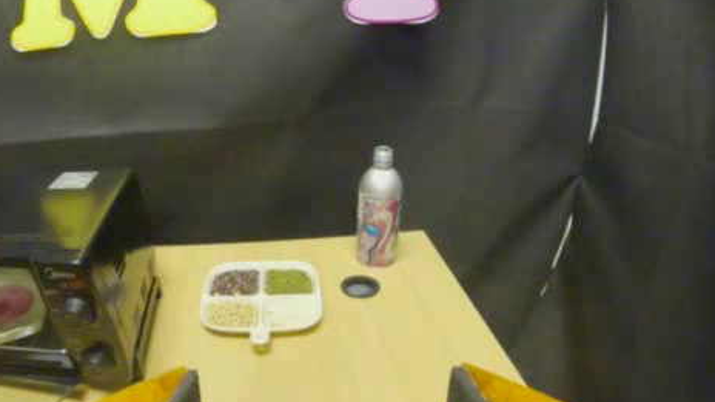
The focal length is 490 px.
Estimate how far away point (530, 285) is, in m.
1.021
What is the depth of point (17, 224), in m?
0.451
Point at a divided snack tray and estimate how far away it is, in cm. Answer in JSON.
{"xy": [245, 308], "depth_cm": 60.5}
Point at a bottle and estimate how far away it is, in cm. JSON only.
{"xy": [382, 188], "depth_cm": 67.3}
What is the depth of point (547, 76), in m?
0.834
